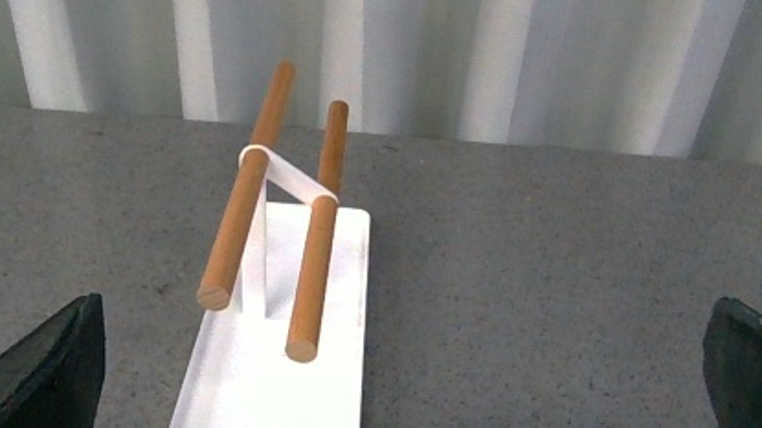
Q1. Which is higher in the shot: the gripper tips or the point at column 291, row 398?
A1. The gripper tips are higher in the shot.

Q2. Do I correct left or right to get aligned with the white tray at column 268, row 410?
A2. Going by the photo, left.

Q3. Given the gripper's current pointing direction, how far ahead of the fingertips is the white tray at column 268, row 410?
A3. Looks like 0.223 meters.

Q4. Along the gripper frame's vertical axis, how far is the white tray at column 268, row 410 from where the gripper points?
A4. Move the gripper 0.264 meters down.

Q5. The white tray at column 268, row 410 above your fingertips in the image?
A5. No.

